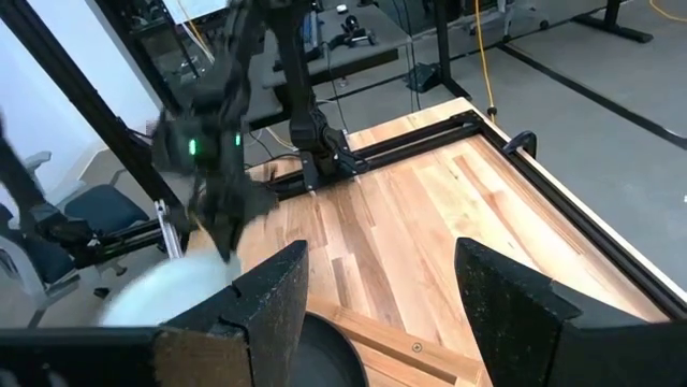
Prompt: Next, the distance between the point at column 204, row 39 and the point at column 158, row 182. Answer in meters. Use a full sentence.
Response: Between the point at column 204, row 39 and the point at column 158, row 182, the distance is 2.88 metres.

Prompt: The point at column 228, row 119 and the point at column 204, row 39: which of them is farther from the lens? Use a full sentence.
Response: Of the pair the point at column 228, row 119 and the point at column 204, row 39, the one farther out is the point at column 204, row 39.

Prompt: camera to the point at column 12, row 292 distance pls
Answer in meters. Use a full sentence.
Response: The depth of the point at column 12, row 292 is 2.18 metres.

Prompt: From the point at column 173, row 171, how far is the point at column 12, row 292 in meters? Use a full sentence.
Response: The distance from the point at column 173, row 171 to the point at column 12, row 292 is 2.67 metres.

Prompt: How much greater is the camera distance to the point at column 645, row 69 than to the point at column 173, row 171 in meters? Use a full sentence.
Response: Compared with the point at column 173, row 171, the point at column 645, row 69 is farther from the lens by 1.89 metres.

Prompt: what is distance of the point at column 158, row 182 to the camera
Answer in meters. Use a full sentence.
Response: The point at column 158, row 182 is at a depth of 0.74 metres.

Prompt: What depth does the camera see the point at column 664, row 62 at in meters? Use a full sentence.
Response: Measured from the camera, the point at column 664, row 62 is 2.33 metres away.

